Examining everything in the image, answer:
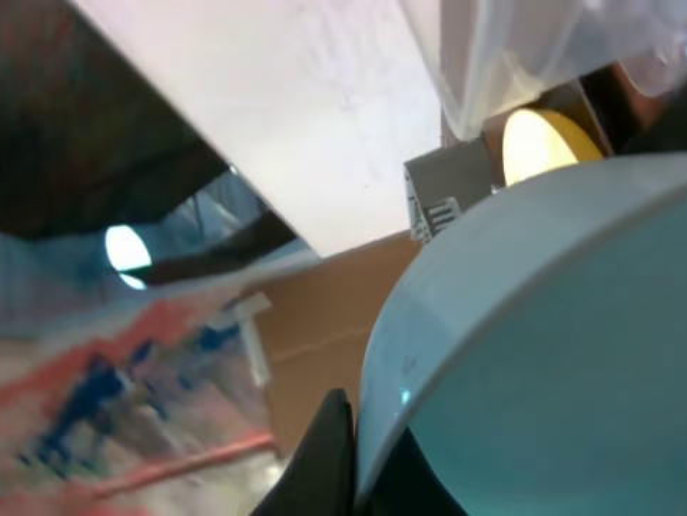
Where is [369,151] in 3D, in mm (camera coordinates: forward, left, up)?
(840, -48, 193)

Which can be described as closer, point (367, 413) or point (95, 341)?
point (367, 413)

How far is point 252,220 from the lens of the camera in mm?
1452

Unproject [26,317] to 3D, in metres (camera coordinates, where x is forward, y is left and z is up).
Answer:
(1.570, 1.071, -0.201)

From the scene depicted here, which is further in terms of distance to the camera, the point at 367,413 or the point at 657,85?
the point at 657,85

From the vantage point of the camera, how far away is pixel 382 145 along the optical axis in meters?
0.83

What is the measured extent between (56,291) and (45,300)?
0.05m

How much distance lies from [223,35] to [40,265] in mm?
1418

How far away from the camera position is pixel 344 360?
1265 mm

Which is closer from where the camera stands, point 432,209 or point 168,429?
point 432,209

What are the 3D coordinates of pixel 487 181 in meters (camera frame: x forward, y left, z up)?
(0.560, -0.174, 0.093)

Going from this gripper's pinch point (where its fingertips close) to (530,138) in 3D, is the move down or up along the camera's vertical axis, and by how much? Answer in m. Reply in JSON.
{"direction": "up", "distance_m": 0.122}

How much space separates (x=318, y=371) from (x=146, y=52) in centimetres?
95.2

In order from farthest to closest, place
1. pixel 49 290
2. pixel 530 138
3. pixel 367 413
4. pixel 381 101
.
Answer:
1. pixel 49 290
2. pixel 381 101
3. pixel 530 138
4. pixel 367 413

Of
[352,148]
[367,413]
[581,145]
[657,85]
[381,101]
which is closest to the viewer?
[367,413]

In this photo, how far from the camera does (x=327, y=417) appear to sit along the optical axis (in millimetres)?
78

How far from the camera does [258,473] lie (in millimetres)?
1267

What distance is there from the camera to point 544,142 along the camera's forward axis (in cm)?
31.9

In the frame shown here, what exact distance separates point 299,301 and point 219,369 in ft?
1.03

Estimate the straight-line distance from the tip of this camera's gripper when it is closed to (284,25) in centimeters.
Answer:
52.8

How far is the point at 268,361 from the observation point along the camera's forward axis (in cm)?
133.6

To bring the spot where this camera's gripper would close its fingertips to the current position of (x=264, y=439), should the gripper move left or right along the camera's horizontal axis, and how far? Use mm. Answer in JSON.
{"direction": "left", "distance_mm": 220}

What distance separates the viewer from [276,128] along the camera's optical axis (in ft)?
2.31

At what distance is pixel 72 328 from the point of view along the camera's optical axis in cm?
152.9

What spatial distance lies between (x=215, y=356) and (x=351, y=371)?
425 mm

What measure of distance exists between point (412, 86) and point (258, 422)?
39.32 inches

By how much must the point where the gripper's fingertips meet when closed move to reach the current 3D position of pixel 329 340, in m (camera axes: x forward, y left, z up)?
(1.197, 0.038, -0.194)
